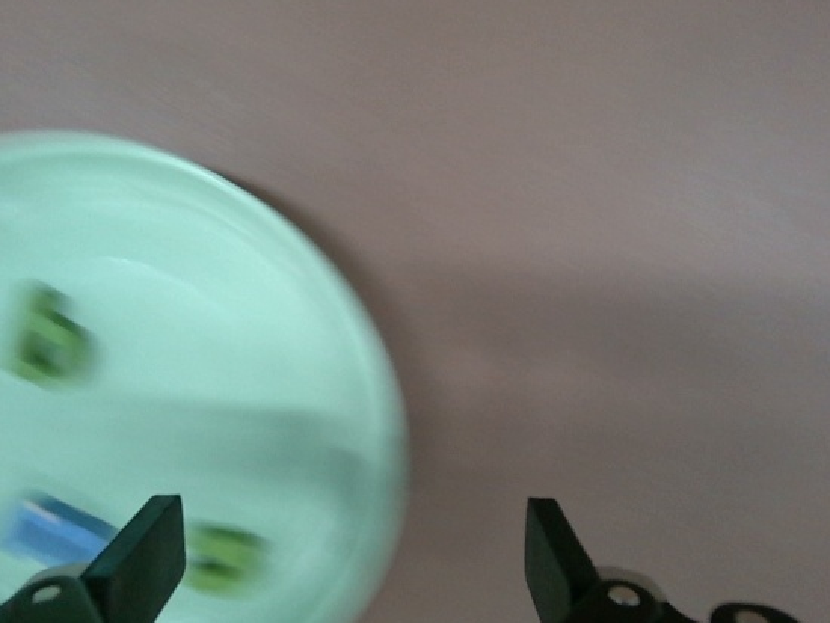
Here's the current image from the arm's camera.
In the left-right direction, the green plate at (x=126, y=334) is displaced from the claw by 8.4cm to the left.
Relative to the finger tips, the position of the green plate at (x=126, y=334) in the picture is higher.
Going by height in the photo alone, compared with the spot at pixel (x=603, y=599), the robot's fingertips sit higher.
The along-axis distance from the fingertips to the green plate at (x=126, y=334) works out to 4.6cm.
